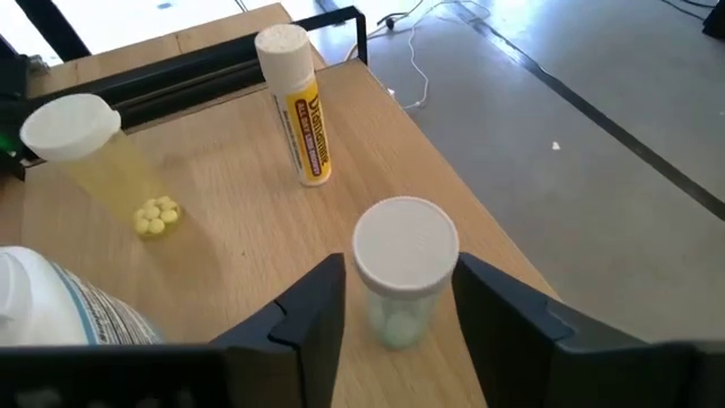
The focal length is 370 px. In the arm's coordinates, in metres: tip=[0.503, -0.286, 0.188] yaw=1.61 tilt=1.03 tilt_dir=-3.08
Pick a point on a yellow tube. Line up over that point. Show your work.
Yellow tube: at (297, 104)
Going straight down, the gripper lands at: (404, 267)
Offset right in the picture ≈ -0.038 m
Offset up in the picture ≈ 0.064 m
Picture right, in the arm's axes = (cos(yaw), sin(yaw)) = (cos(1.61), sin(1.61)) = (-0.039, 0.999)
Picture up, in the arm's axes = (-sin(yaw), cos(yaw)) = (-0.999, -0.039)
Move = offset right * picture right + offset up * picture up = -0.038 * (-0.039, 0.999) + 0.064 * (-0.999, -0.039) = (-0.062, -0.040) m
New position = tip + move = (0.503, -0.286) + (-0.062, -0.040) = (0.441, -0.326) m
Length of the move = sqrt((-0.062)^2 + (-0.040)^2) = 0.074 m
Lined up before the move (within 0.02 m)? 0.074 >= 0.02, so no
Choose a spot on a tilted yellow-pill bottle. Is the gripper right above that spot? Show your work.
Tilted yellow-pill bottle: at (92, 153)
Going straight down, the gripper lands at: (404, 267)
Offset right in the picture ≈ -0.103 m
Offset up in the picture ≈ 0.035 m
Picture right, in the arm's axes = (cos(yaw), sin(yaw)) = (cos(1.61), sin(1.61)) = (-0.039, 0.999)
Picture up, in the arm's axes = (-sin(yaw), cos(yaw)) = (-0.999, -0.039)
Move = offset right * picture right + offset up * picture up = -0.103 * (-0.039, 0.999) + 0.035 * (-0.999, -0.039) = (-0.031, -0.104) m
New position = tip + move = (0.503, -0.286) + (-0.031, -0.104) = (0.472, -0.390) m
Length of the move = sqrt((-0.031)^2 + (-0.104)^2) = 0.109 m
Lined up (within 0.02 m)? 0.109 >= 0.02, so no
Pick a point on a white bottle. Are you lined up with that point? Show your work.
White bottle: at (57, 306)
Going straight down, the gripper lands at: (404, 267)
Offset right in the picture ≈ -0.081 m
Offset up in the picture ≈ -0.020 m
Picture right, in the arm's axes = (cos(yaw), sin(yaw)) = (cos(1.61), sin(1.61)) = (-0.039, 0.999)
Picture up, in the arm's axes = (-sin(yaw), cos(yaw)) = (-0.999, -0.039)
Move = offset right * picture right + offset up * picture up = -0.081 * (-0.039, 0.999) + (-0.020) * (-0.999, -0.039) = (0.023, -0.080) m
New position = tip + move = (0.503, -0.286) + (0.023, -0.080) = (0.526, -0.366) m
Length of the move = sqrt(0.023^2 + (-0.080)^2) = 0.083 m
Lined up (within 0.02 m)? 0.083 >= 0.02, so no
